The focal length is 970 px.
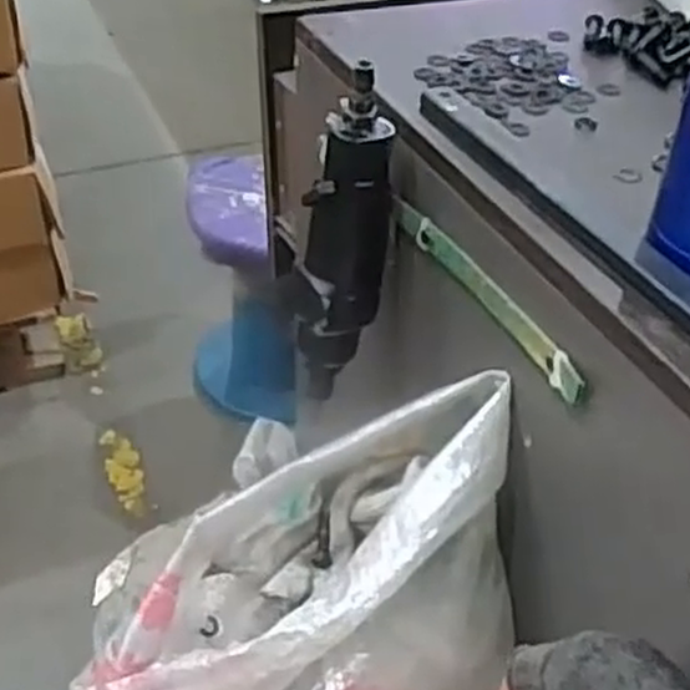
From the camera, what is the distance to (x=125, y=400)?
1.306 metres

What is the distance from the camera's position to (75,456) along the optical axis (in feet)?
3.961

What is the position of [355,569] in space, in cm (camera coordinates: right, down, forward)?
(0.6, 12.2, 52.9)

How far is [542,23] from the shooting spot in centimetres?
71.6

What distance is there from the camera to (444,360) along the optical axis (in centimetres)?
61.9

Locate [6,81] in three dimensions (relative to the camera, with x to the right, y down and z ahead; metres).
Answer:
(-0.368, -0.287, 1.055)

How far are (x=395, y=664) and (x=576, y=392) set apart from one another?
0.600 feet

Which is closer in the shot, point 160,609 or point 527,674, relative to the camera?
point 527,674

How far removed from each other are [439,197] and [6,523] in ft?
2.547

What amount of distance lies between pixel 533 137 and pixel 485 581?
0.258m

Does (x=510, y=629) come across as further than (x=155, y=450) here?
No

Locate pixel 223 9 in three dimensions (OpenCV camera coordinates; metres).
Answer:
(-0.308, -0.851, 2.440)

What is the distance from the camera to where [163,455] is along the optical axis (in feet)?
4.089

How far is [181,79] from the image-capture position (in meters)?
2.109

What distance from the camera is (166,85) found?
2.065 m

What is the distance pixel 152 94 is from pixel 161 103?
0.128 ft

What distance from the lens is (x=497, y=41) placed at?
0.678 m

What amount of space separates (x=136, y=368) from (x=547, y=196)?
95.3 centimetres

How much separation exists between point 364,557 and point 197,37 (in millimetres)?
1981

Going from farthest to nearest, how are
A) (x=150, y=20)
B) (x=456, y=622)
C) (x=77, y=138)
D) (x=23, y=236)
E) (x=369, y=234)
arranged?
1. (x=150, y=20)
2. (x=77, y=138)
3. (x=23, y=236)
4. (x=369, y=234)
5. (x=456, y=622)

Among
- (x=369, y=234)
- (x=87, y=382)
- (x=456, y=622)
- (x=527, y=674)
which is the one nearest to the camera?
(x=527, y=674)

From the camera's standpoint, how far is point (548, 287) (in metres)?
0.480
